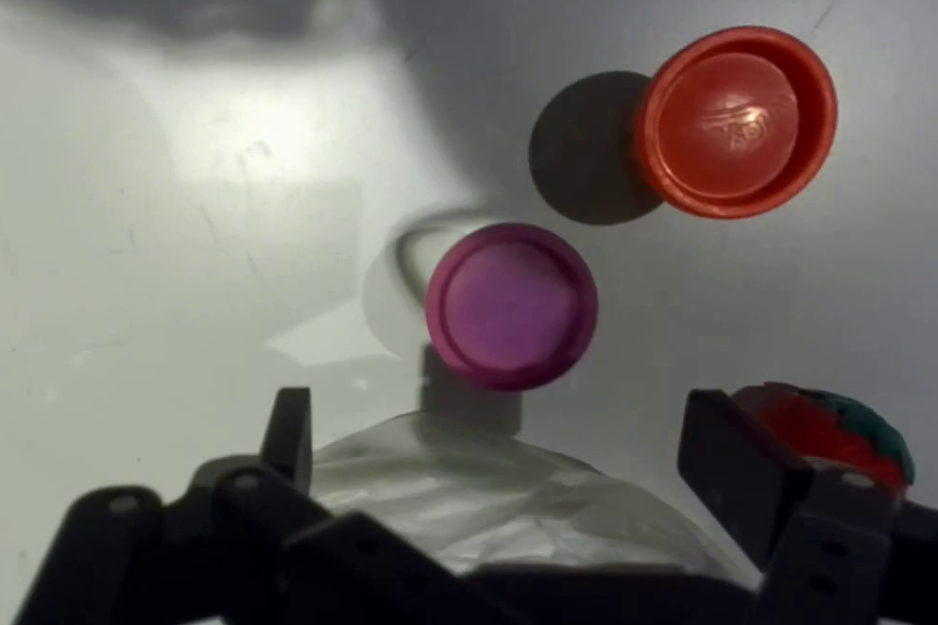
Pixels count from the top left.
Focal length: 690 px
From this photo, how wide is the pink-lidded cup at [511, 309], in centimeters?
5.0 cm.
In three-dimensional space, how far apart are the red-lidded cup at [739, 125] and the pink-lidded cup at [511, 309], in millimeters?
80 mm.
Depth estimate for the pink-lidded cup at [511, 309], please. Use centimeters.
20.8 cm.
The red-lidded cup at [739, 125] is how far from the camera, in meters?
0.193 m.
